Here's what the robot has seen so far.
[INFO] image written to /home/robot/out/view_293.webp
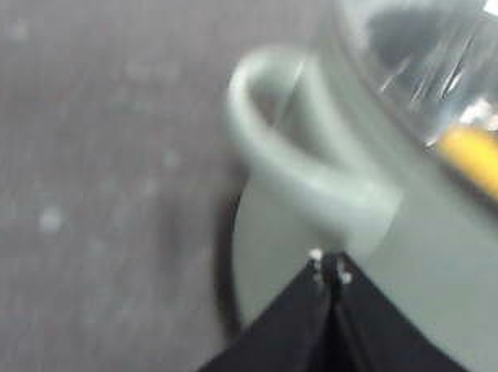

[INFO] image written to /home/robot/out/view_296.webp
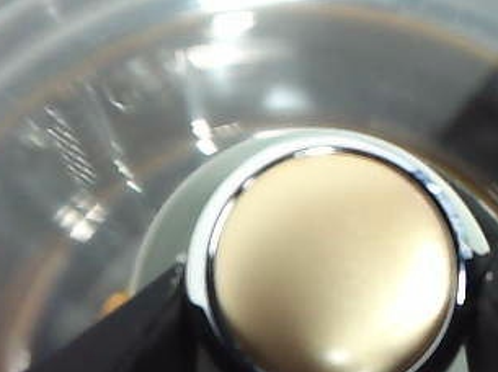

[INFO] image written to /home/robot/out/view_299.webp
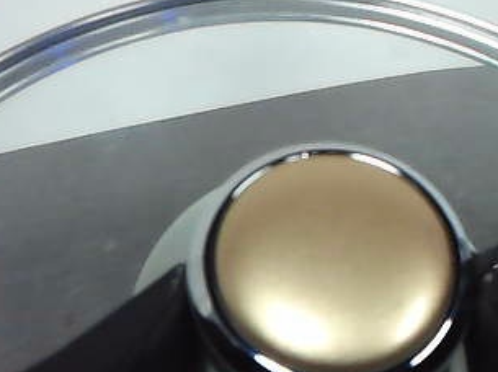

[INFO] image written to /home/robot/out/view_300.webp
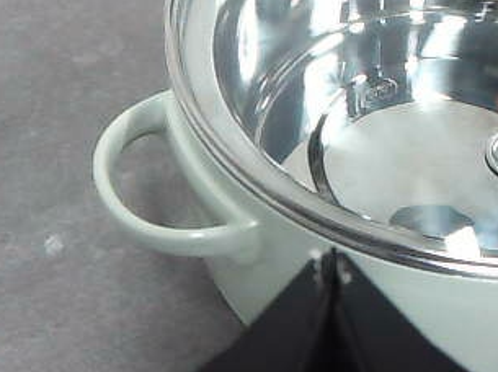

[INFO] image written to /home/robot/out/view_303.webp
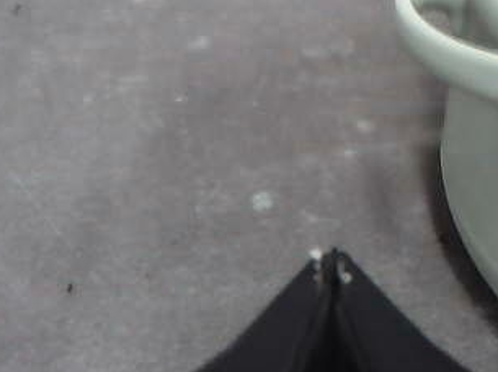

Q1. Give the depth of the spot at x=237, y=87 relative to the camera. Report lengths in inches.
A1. 16.0

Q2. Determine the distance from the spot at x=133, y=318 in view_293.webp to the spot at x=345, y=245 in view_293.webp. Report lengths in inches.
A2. 4.7

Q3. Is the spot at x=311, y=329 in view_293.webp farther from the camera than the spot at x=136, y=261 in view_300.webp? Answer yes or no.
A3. no

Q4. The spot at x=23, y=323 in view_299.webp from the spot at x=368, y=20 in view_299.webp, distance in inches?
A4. 21.3

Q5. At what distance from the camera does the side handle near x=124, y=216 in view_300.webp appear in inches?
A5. 9.9

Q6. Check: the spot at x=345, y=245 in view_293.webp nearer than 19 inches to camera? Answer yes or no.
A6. yes

